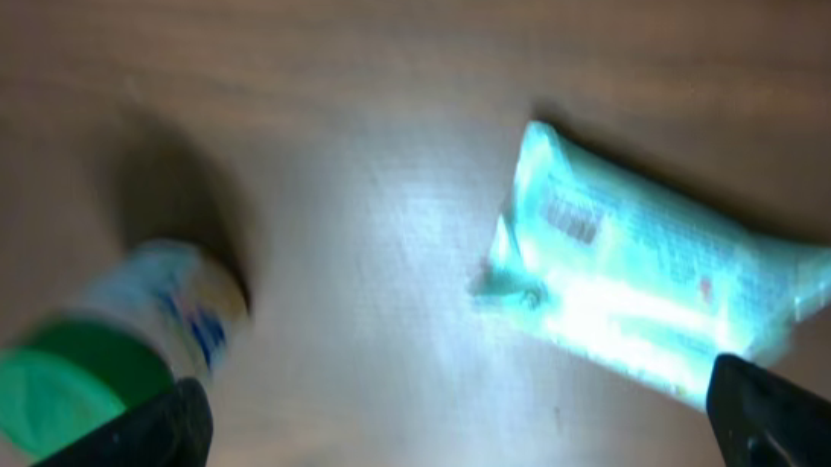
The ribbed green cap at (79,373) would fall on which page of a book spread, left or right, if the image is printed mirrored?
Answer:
right
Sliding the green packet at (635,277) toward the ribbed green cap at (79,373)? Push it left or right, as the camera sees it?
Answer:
left
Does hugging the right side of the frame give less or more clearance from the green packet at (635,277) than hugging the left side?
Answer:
less
